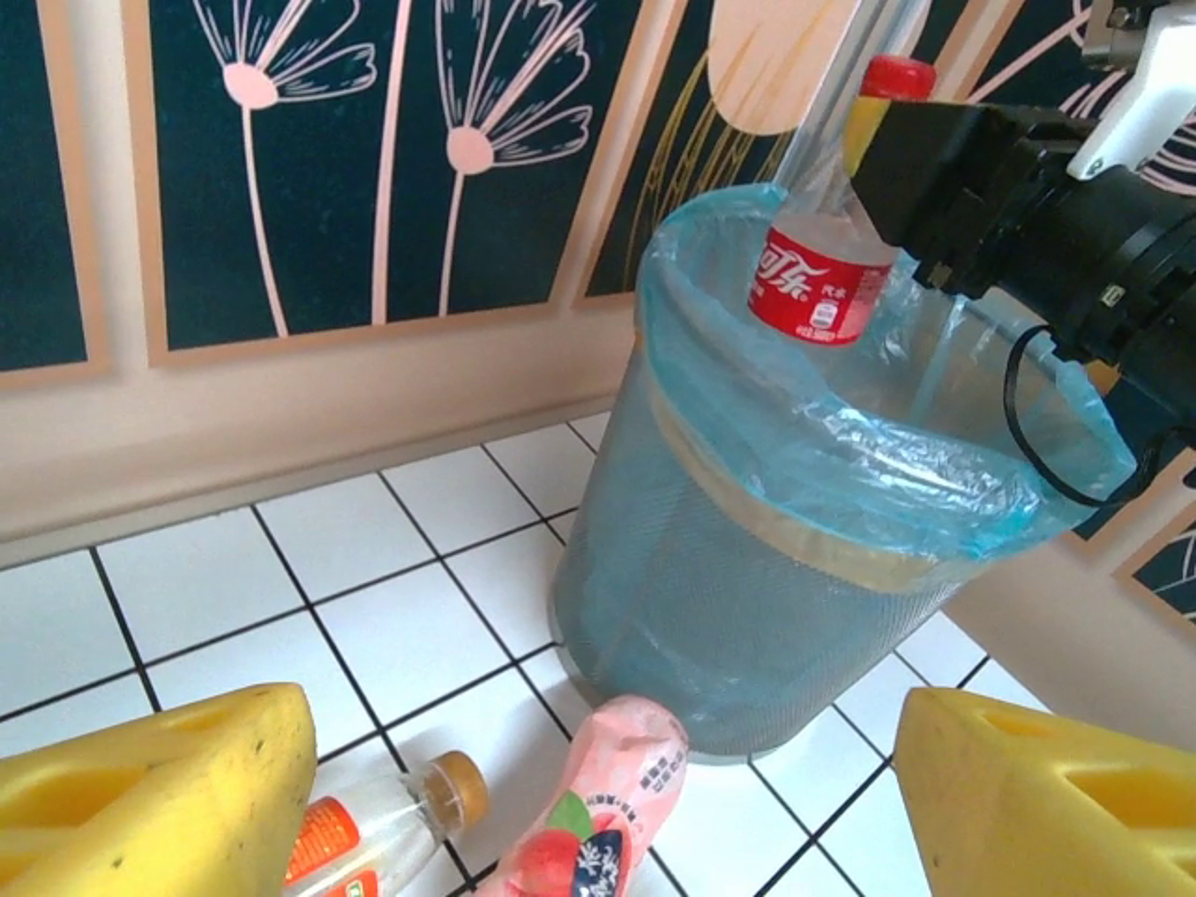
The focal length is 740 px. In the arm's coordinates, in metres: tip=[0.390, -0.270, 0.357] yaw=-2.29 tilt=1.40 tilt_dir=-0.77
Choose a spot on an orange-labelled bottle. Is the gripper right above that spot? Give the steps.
Orange-labelled bottle: pixel (384, 841)
Spot straight below the gripper: below the image
Error right in the image ≈ -0.012 m
Error up in the image ≈ 0.111 m
Image right, in the arm's axes = (cos(yaw), sin(yaw)) = (cos(-2.29), sin(-2.29)) = (-0.659, -0.752)
Image up, in the arm's axes = (-sin(yaw), cos(yaw)) = (0.752, -0.659)
Move = error right * image right + error up * image up = -0.012 * (-0.659, -0.752) + 0.111 * (0.752, -0.659) = (0.091, -0.064) m
New position = tip + move = (0.390, -0.270) + (0.091, -0.064) = (0.481, -0.334) m
Length of the move = sqrt(0.091^2 + (-0.064)^2) = 0.111 m
Lined up (within 0.02 m)? 0.111 >= 0.02, so no
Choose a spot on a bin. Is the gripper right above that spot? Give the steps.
Bin: pixel (748, 598)
Spot straight below the gripper: below the image
Error right in the image ≈ 0.132 m
Error up in the image ≈ 0.200 m
Image right, in the arm's axes = (cos(yaw), sin(yaw)) = (cos(-2.29), sin(-2.29)) = (-0.659, -0.752)
Image up, in the arm's axes = (-sin(yaw), cos(yaw)) = (0.752, -0.659)
Move = error right * image right + error up * image up = 0.132 * (-0.659, -0.752) + 0.200 * (0.752, -0.659) = (0.063, -0.231) m
New position = tip + move = (0.390, -0.270) + (0.063, -0.231) = (0.453, -0.501) m
Length of the move = sqrt(0.063^2 + (-0.231)^2) = 0.239 m
Lined up (within 0.02 m)? 0.239 >= 0.02, so no
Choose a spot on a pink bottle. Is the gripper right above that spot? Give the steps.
Pink bottle: pixel (589, 832)
Spot straight below the gripper: below the image
Error right in the image ≈ 0.086 m
Error up in the image ≈ 0.125 m
Image right, in the arm's axes = (cos(yaw), sin(yaw)) = (cos(-2.29), sin(-2.29)) = (-0.659, -0.752)
Image up, in the arm's axes = (-sin(yaw), cos(yaw)) = (0.752, -0.659)
Move = error right * image right + error up * image up = 0.086 * (-0.659, -0.752) + 0.125 * (0.752, -0.659) = (0.037, -0.147) m
New position = tip + move = (0.390, -0.270) + (0.037, -0.147) = (0.427, -0.417) m
Length of the move = sqrt(0.037^2 + (-0.147)^2) = 0.152 m
Lined up (within 0.02 m)? 0.152 >= 0.02, so no
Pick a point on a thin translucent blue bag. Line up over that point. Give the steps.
Thin translucent blue bag: pixel (897, 449)
Spot straight below the gripper: below the image
Error right in the image ≈ 0.140 m
Error up in the image ≈ 0.183 m
Image right, in the arm's axes = (cos(yaw), sin(yaw)) = (cos(-2.29), sin(-2.29)) = (-0.659, -0.752)
Image up, in the arm's axes = (-sin(yaw), cos(yaw)) = (0.752, -0.659)
Move = error right * image right + error up * image up = 0.140 * (-0.659, -0.752) + 0.183 * (0.752, -0.659) = (0.045, -0.226) m
New position = tip + move = (0.390, -0.270) + (0.045, -0.226) = (0.435, -0.496) m
Length of the move = sqrt(0.045^2 + (-0.226)^2) = 0.230 m
Already lined up (within 0.02 m)? 0.230 >= 0.02, so no
